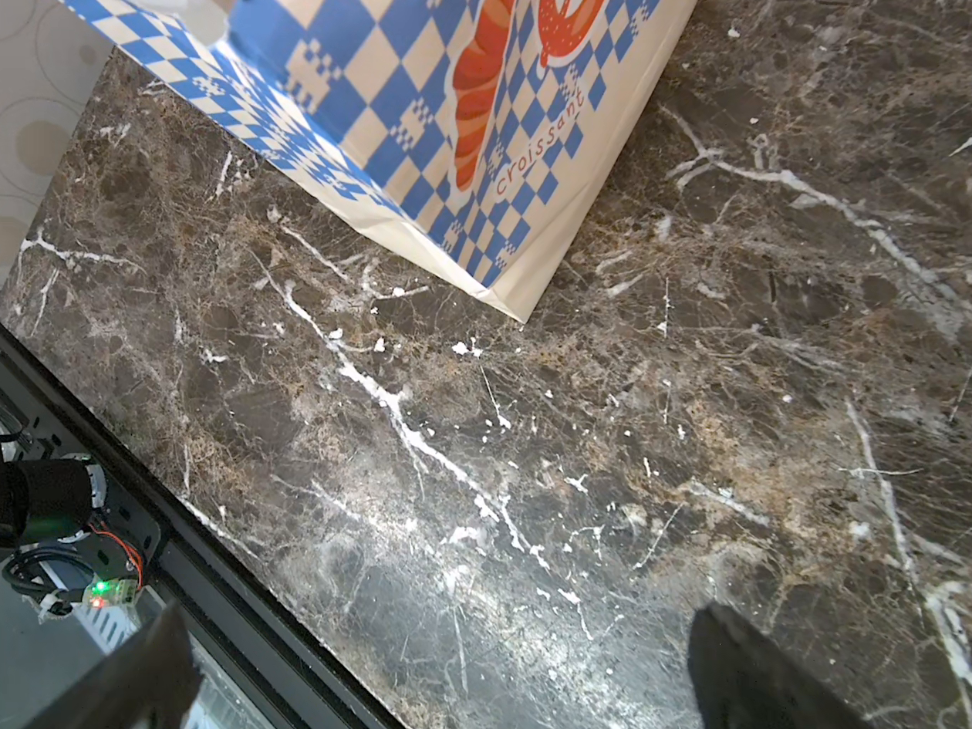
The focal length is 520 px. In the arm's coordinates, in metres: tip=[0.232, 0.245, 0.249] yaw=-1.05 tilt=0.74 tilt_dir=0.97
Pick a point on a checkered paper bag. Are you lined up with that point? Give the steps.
Checkered paper bag: at (437, 61)
Spot straight below the gripper: (587, 508)
Error right in the image: about -0.007 m
Error up in the image: about 0.120 m
Image right, in the arm's axes = (cos(yaw), sin(yaw)) = (cos(-1.05), sin(-1.05)) = (0.498, -0.867)
Image up, in the arm's axes = (-sin(yaw), cos(yaw)) = (0.867, 0.498)
Move = error right * image right + error up * image up = -0.007 * (0.498, -0.867) + 0.120 * (0.867, 0.498) = (0.101, 0.066) m
New position = tip + move = (0.232, 0.245) + (0.101, 0.066) = (0.333, 0.311) m
Distance to move = sqrt(0.101^2 + 0.066^2) = 0.121 m
Lined up (within 0.02 m)? 0.121 >= 0.02, so no
